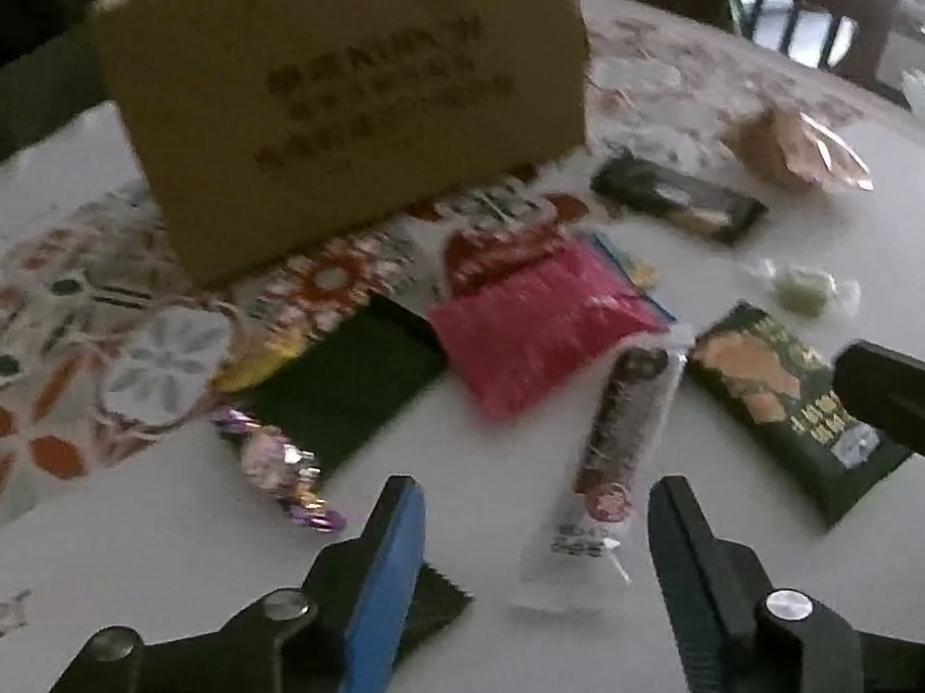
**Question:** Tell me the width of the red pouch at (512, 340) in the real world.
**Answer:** 4.3 centimeters.

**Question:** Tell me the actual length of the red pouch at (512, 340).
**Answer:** 7.5 centimeters.

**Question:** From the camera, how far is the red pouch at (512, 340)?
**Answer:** 21.5 centimeters.

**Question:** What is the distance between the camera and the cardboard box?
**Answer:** 23.7 centimeters.

